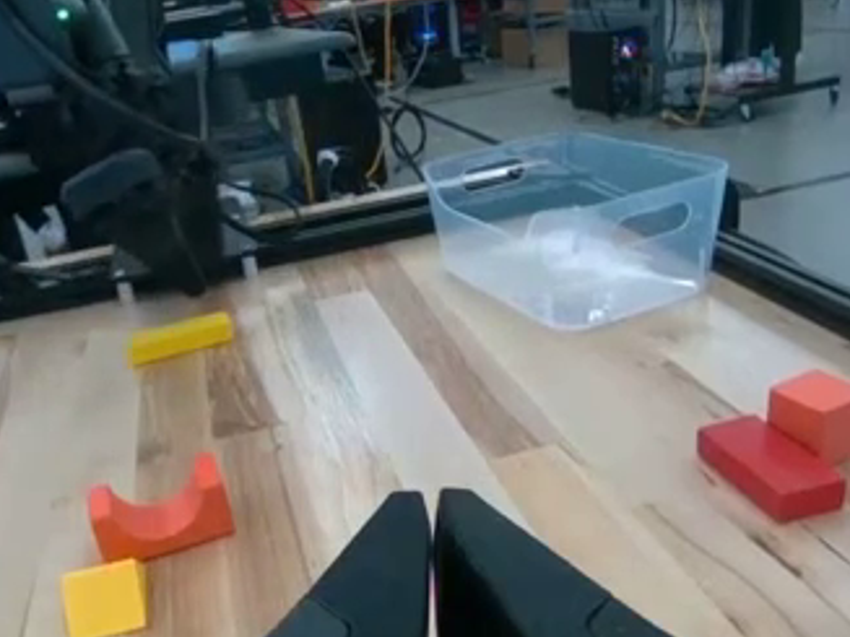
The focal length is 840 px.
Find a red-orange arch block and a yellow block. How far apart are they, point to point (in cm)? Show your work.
Red-orange arch block: pixel (141, 531), depth ≈ 38.4 cm
Yellow block: pixel (107, 612), depth ≈ 34.7 cm
Gap in the image plane ≈ 2.8 cm
Depth gap = 38.4 − 34.7 = 3.7 cm
Distance = √(gap in the image plane² + depth gap²) = √(2.8² + 3.7²) = 4.6 cm
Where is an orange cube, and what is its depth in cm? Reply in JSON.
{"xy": [817, 404], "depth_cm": 36.9}
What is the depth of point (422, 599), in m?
0.07
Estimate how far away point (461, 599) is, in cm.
8.5
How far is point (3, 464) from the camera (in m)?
0.49
